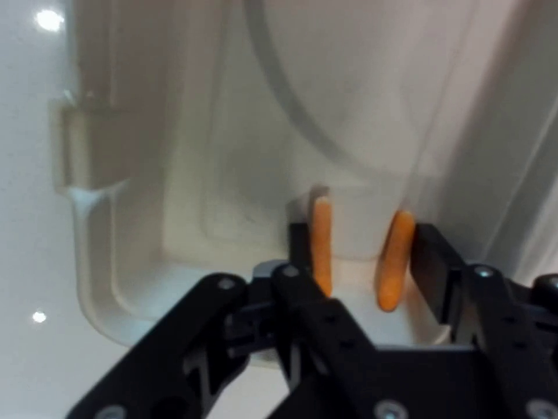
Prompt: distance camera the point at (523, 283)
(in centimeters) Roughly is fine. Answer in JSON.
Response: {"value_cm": 14}

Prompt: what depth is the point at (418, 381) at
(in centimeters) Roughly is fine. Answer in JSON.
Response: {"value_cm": 8}

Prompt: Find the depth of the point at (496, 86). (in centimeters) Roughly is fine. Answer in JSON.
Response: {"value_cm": 14}

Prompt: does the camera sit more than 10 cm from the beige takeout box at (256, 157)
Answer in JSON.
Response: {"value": true}

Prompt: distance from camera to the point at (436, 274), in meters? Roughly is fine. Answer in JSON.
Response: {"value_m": 0.14}

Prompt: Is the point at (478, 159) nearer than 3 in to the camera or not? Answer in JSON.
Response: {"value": false}

